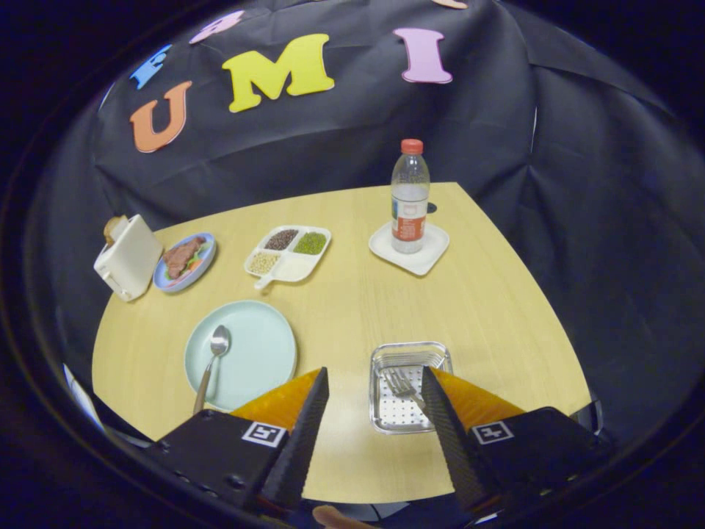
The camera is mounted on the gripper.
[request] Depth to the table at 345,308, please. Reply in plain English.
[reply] Maybe 36.9 cm.
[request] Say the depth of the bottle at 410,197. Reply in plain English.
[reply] I'd say 34.9 cm.
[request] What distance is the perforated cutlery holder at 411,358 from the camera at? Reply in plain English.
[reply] 23.4 cm from the camera.
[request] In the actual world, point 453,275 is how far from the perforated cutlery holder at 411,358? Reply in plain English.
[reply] Roughly 21.4 cm in a straight line.
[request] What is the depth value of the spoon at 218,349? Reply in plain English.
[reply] 31.9 cm.
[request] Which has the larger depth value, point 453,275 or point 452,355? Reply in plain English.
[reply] Point 453,275.
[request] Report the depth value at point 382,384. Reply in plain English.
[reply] I'd say 24.9 cm.
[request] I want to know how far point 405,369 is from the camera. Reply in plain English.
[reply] Roughly 26.0 cm.
